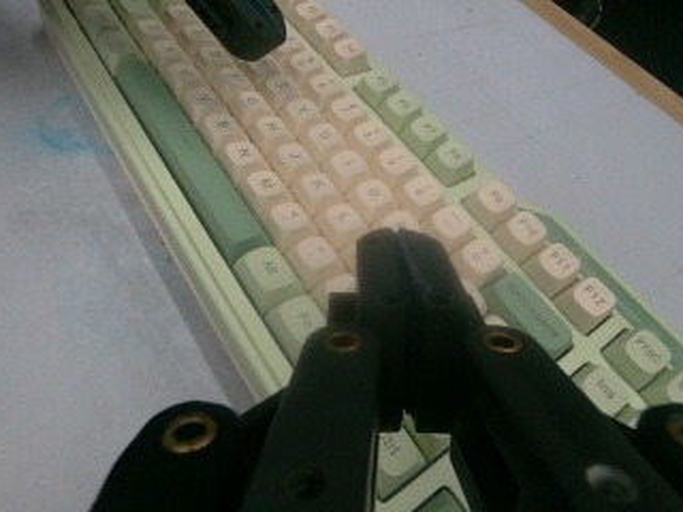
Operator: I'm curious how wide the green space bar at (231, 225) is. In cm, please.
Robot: 1.7cm.
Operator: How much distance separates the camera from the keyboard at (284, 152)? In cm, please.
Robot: 19.8cm.
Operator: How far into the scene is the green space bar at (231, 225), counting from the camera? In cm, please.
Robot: 17.2cm.
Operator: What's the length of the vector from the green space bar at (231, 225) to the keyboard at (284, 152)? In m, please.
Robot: 0.045m.
